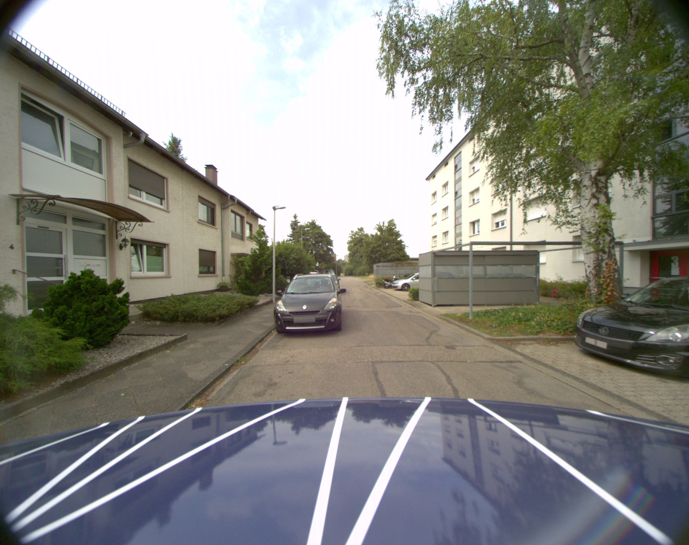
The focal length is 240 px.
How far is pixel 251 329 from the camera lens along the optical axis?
6.99 metres

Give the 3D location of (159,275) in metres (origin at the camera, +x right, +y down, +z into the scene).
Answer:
(-7.58, 0.14, 10.08)

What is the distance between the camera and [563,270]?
13.1 meters

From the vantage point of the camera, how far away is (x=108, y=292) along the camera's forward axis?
4.18 meters

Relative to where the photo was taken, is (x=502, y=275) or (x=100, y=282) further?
(x=502, y=275)

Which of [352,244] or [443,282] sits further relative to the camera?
[352,244]

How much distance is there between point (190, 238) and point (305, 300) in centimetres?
911

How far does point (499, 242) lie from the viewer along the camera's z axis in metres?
18.4

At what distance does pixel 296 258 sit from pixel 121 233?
17232mm

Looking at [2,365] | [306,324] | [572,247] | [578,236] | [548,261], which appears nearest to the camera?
[2,365]

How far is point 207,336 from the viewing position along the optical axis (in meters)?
6.12

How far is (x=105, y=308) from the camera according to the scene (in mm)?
3987

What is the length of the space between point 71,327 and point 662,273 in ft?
59.2

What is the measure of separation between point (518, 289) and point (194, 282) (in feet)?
48.4

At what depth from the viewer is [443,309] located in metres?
10.1

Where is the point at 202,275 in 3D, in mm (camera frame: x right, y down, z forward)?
(-7566, 200, 13113)

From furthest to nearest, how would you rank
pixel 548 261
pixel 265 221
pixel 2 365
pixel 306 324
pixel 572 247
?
pixel 265 221, pixel 548 261, pixel 572 247, pixel 306 324, pixel 2 365

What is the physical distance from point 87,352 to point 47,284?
3684mm

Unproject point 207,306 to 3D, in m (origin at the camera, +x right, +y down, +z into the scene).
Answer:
(-3.98, 1.00, 7.14)

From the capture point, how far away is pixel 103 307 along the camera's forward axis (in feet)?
13.0

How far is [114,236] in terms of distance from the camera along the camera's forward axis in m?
7.20

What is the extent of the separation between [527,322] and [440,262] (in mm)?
4179

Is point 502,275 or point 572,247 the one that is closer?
point 572,247
